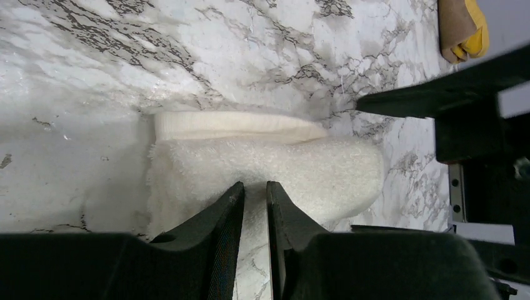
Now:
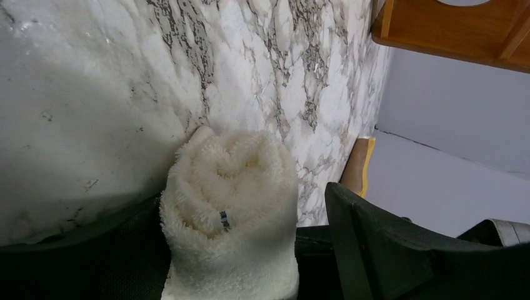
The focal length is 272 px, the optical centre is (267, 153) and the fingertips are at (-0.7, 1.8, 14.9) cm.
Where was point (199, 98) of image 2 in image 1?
[193, 80]
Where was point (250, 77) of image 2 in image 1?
[228, 28]
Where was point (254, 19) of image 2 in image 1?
out of view
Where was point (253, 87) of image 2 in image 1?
[238, 34]
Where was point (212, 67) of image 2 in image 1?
[185, 50]
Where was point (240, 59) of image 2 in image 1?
[205, 24]
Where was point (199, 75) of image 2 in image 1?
[179, 64]
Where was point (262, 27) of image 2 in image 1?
out of view
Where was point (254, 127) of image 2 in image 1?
[268, 64]
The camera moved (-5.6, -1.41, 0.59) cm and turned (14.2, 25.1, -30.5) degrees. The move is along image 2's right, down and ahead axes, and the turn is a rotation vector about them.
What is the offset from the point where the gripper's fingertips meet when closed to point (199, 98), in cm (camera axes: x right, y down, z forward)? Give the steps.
Same point in image 1: (193, 80)
Lens distortion: small
With the camera's turn undone = (193, 80) rotated by (-14.2, -25.1, 30.5) degrees = (95, 74)
Parallax in x = 95 - 199 = -104 px
Pixels from centre = 95 - 267 = -172 px
Depth = (focal length * move right - pixels from centre * move ahead) / parallax = (272 * (-5.6) - (-172) * 0.59) / (-104) = (-1523.2 - (-101.48)) / (-104) = -1421.72 / (-104) = 13.7 cm
Right of the camera = (x - centre x) * depth / focal length = (199 - 267) * 13.7 / 272 = -3.4 cm
Down from the camera = (y - centre y) * depth / focal length = (98 - 153) * 13.7 / 272 = -2.8 cm
Offset = (right, down, depth) - fingertips = (-3.4, -2.8, 13.7) - (-0.7, 1.8, 14.9) = (-2.7, -4.6, -1.2) cm
Is that point where the fingertips would close? no
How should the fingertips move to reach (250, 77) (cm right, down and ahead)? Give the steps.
Same point in image 1: (228, 28)
Lens distortion: small
With the camera's turn undone = (228, 28) rotated by (-14.2, -25.1, 30.5) degrees = (164, 57)
Parallax in x = 164 - 250 = -86 px
Pixels from centre = 164 - 267 = -103 px
Depth = (focal length * move right - pixels from centre * move ahead) / parallax = (272 * (-5.6) - (-103) * 0.59) / (-86) = (-1523.2 - (-60.77)) / (-86) = -1462.43 / (-86) = 17.0 cm
Right of the camera = (x - centre x) * depth / focal length = (250 - 267) * 17.0 / 272 = -1.1 cm
Down from the camera = (y - centre y) * depth / focal length = (77 - 153) * 17.0 / 272 = -4.8 cm
Offset = (right, down, depth) - fingertips = (-1.1, -4.8, 17.0) - (-0.7, 1.8, 14.9) = (-0.4, -6.6, 2.1) cm
Is that point where the fingertips would close? no
